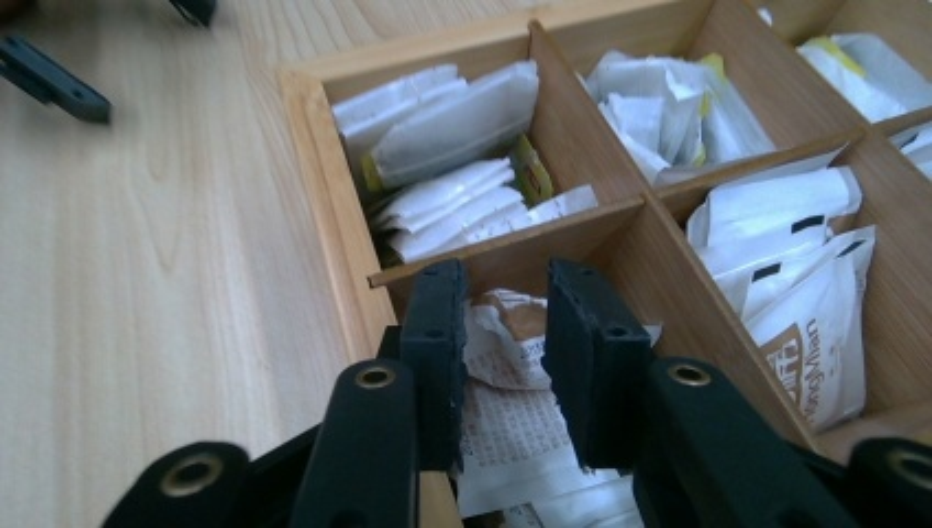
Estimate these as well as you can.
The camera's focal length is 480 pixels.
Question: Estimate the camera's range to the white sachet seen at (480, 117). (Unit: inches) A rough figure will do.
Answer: 6 in

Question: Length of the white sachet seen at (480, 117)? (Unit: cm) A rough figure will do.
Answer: 6 cm

